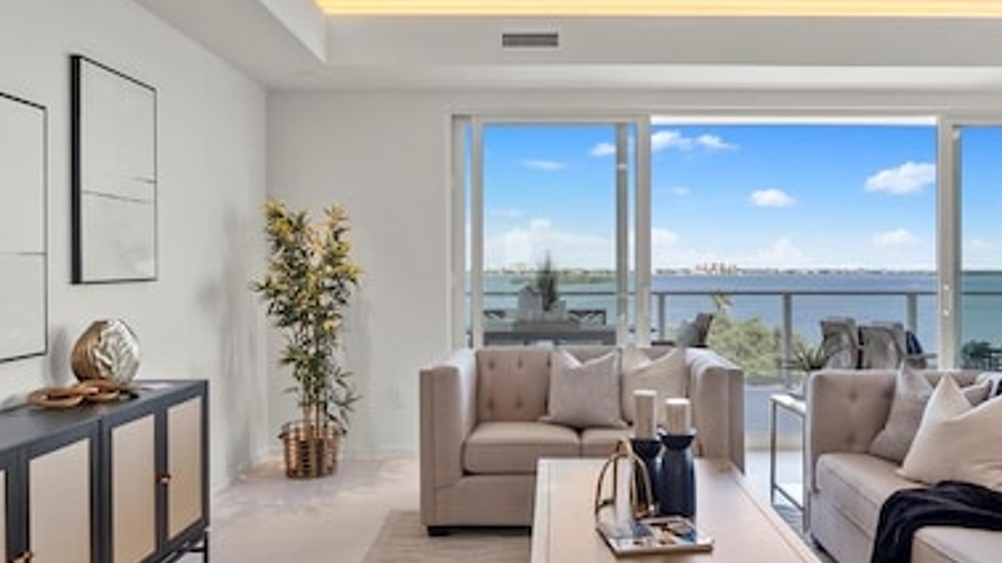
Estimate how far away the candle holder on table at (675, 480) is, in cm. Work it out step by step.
Edges: (676, 434), (675, 516)
Real span ~ 24.7 cm
Span in the image = sqrt((676 - 675)**2 + (516 - 434)**2) = 82 px
Focal length ~ 940 px
Distance from the camera = focal length * real span / span in the image = 940 * 24.7 / 82 = 283.1 cm
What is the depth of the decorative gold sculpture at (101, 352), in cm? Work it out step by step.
Edges: (70, 354), (140, 354)
Real span ~ 26.1 cm
Span in the image = 140 - 70 = 70 px
Distance from the camera = focal length * real span / span in the image = 940 * 26.1 / 70 = 350.5 cm
